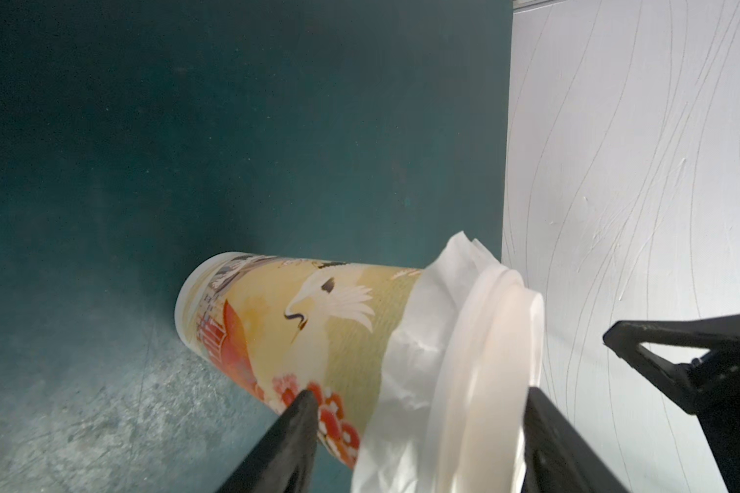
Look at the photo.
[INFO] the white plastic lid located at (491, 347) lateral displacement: 0.8 inches to the right
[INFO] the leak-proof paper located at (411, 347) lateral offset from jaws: 0.1 inches to the left
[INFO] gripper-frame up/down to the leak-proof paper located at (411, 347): 0.7 inches up
